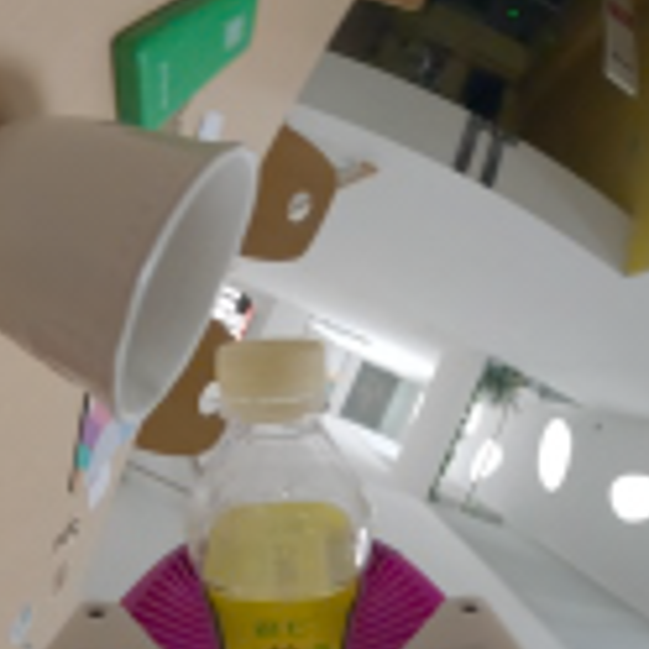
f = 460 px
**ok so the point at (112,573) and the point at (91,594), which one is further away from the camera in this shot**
the point at (112,573)

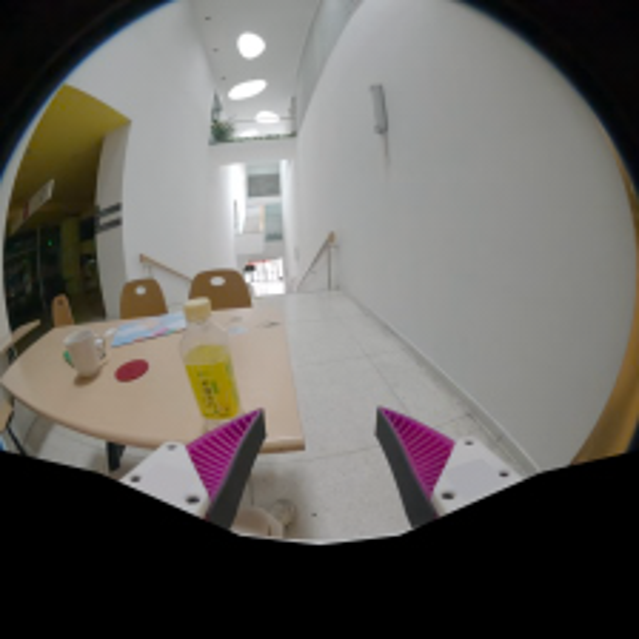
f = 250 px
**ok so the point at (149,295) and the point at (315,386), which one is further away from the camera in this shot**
the point at (315,386)

